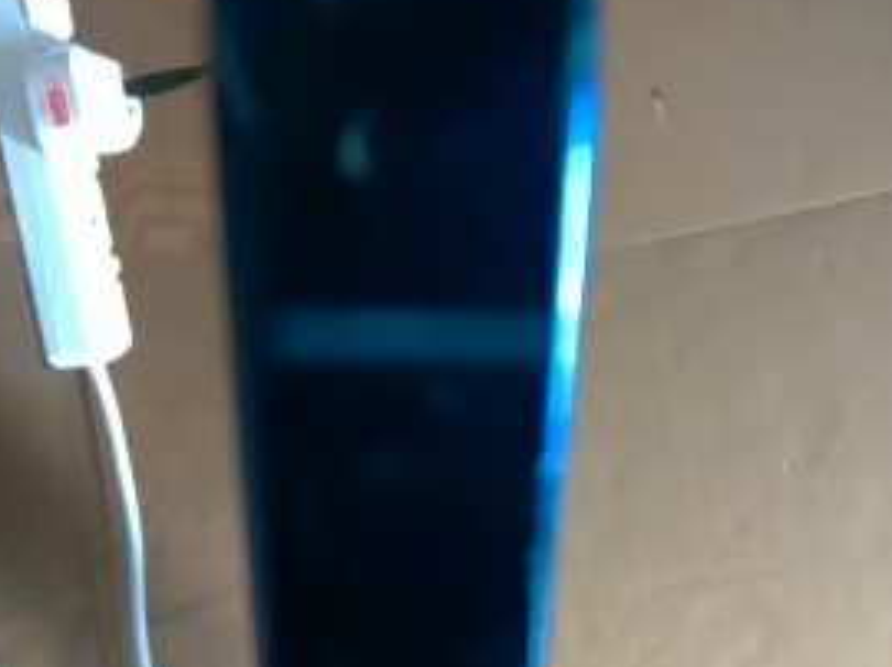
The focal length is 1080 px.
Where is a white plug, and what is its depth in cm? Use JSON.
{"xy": [64, 107], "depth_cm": 49.7}
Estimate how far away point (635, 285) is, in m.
0.90
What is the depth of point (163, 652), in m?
0.60
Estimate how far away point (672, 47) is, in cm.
87.8
